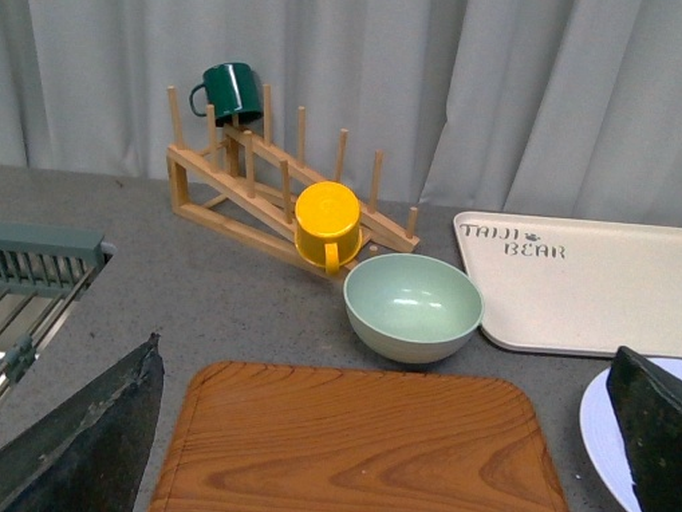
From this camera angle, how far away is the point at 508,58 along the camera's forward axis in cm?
68.8

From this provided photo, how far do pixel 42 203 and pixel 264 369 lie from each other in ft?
1.55

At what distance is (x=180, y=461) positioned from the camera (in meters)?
0.40

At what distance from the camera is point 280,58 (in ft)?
2.34

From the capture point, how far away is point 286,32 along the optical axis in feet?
2.29

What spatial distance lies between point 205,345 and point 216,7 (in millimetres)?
442

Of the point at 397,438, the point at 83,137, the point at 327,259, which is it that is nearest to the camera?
the point at 397,438

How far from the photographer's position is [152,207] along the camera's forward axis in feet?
2.47

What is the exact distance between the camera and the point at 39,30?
2.276 ft

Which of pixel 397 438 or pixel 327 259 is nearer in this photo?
pixel 397 438

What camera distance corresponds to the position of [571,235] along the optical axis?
0.76 m

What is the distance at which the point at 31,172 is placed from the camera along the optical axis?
0.82 m

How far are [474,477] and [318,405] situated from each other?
13.7cm

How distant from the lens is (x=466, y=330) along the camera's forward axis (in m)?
0.51

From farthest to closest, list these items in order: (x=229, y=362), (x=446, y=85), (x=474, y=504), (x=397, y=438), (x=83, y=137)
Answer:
1. (x=83, y=137)
2. (x=446, y=85)
3. (x=229, y=362)
4. (x=397, y=438)
5. (x=474, y=504)

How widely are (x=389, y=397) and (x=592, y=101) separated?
484mm

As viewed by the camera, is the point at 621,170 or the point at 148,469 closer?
the point at 148,469

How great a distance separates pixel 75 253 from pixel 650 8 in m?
0.76

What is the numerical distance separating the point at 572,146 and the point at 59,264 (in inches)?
27.25

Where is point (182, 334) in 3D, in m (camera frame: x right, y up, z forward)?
(-0.159, -0.079, 0.532)

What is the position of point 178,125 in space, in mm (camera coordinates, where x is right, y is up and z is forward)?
(-199, 160, 655)

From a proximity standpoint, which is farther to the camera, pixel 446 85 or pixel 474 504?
pixel 446 85

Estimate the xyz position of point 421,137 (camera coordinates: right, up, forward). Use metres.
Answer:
(0.114, 0.168, 0.765)
